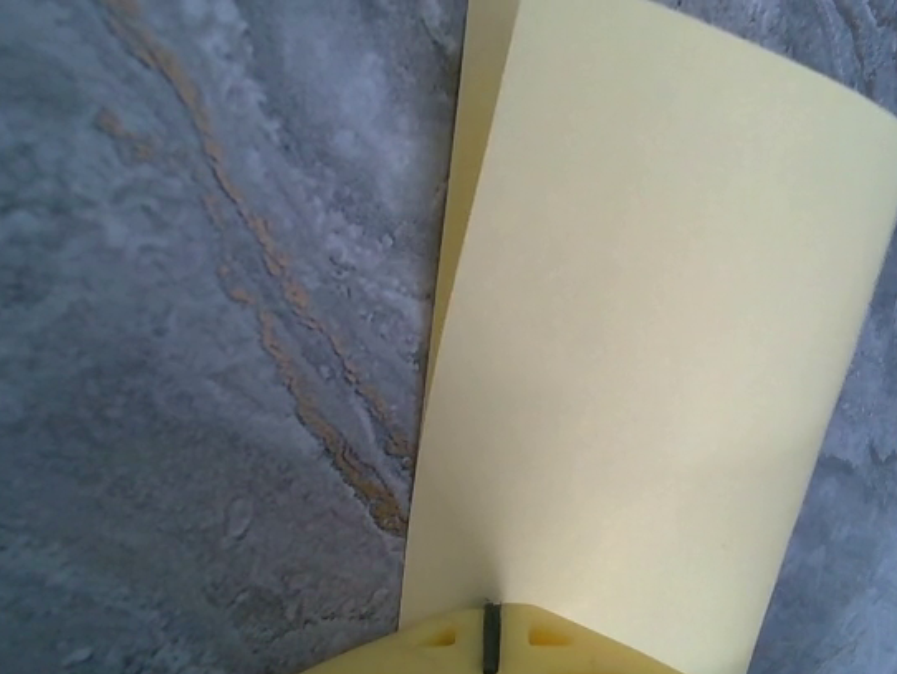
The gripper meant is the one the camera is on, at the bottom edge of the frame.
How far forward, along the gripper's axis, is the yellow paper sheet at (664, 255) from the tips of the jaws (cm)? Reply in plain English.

The yellow paper sheet at (664, 255) lies ahead of the gripper tips, along the gripper axis, by 3.1 centimeters.

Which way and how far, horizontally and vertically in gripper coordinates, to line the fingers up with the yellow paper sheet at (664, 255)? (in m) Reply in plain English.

To line the gripper up with the yellow paper sheet at (664, 255) in its own frame, it should move 0.027 meters right and 0.048 meters up.

